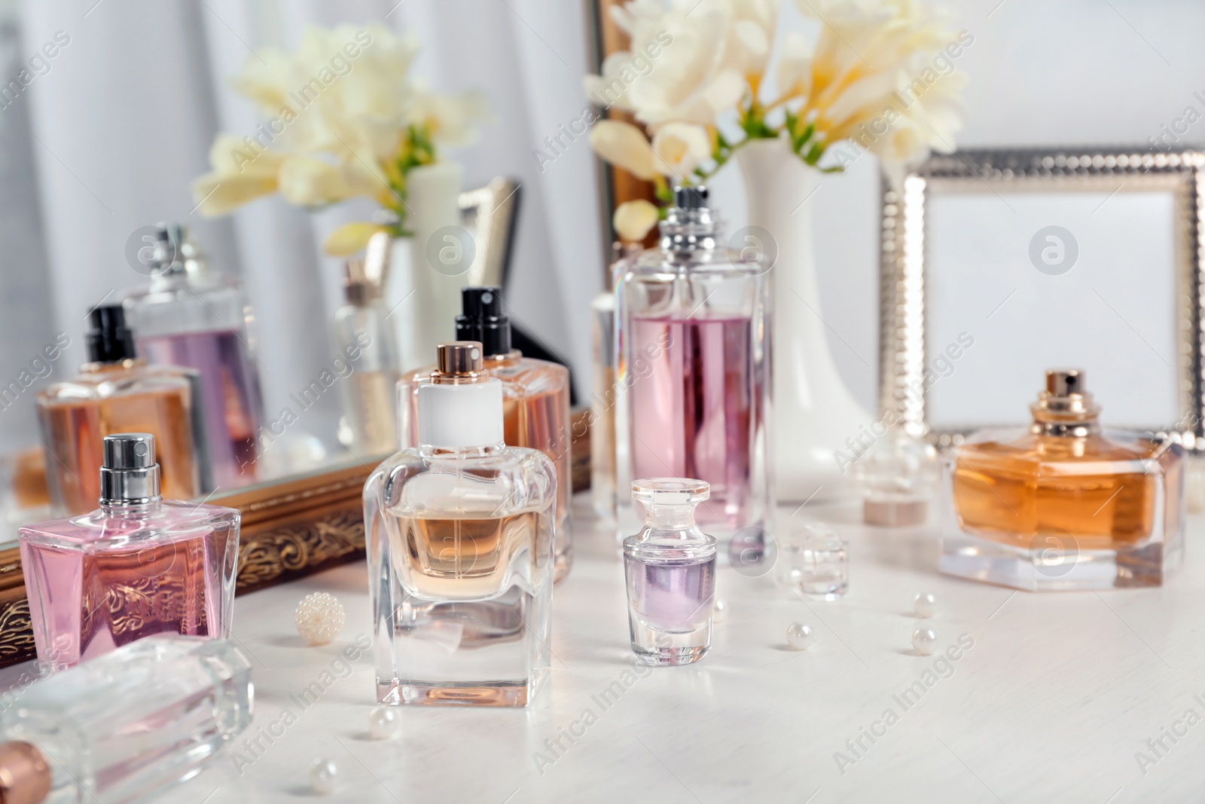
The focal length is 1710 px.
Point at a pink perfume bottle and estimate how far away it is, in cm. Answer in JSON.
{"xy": [696, 368], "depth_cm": 56.1}
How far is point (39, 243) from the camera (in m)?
0.508
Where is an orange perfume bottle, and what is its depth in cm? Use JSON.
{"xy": [518, 400], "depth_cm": 52.9}
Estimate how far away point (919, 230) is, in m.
0.679
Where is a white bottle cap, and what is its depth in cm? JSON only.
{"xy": [461, 402], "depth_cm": 44.5}
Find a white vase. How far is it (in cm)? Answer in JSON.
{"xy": [798, 331], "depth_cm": 64.7}
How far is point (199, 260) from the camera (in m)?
0.548
